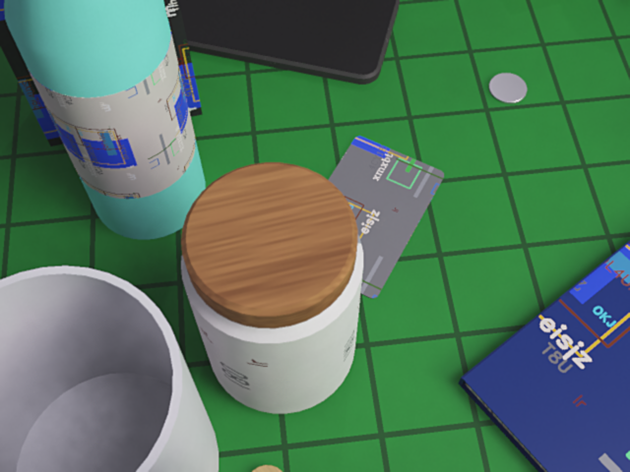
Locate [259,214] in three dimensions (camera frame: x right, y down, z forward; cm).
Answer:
(-2.0, -0.8, 29.1)

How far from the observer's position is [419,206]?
42.2 centimetres

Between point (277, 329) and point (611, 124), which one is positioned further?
point (611, 124)

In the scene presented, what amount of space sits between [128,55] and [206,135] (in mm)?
145

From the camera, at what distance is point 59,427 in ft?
1.189

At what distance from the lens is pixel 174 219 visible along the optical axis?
40.8 cm

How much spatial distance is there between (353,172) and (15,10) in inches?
7.82

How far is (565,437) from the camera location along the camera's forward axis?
1.158 ft

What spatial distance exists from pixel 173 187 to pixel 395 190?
0.118 meters

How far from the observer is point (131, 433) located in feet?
1.184

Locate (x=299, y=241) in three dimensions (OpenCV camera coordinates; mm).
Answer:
(-5, 2, 286)

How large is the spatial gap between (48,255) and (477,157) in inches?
9.20

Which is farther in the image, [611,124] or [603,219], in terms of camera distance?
[611,124]

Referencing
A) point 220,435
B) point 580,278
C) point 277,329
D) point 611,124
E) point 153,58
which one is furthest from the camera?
point 611,124

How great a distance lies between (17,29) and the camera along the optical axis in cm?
29.6

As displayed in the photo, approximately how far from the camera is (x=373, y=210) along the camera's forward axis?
421 millimetres

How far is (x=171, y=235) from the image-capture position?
41.6 cm
